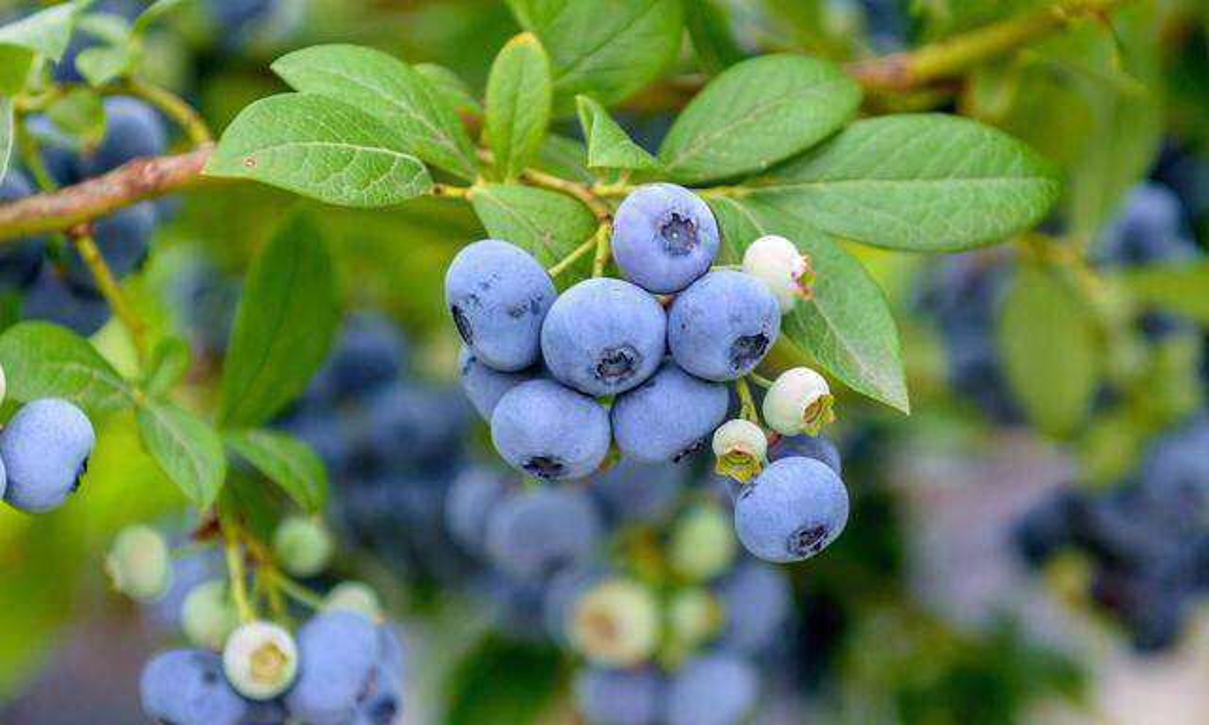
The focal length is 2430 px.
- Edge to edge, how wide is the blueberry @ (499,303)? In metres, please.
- 0.015 m.
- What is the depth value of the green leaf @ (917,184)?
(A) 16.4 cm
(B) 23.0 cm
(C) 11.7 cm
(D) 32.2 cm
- D
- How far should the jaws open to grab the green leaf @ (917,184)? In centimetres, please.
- 1.7 cm.
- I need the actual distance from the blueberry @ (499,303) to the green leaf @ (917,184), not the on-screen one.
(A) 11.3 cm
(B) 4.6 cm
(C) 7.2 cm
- C
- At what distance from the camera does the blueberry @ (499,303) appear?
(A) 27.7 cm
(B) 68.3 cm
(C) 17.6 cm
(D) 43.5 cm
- A
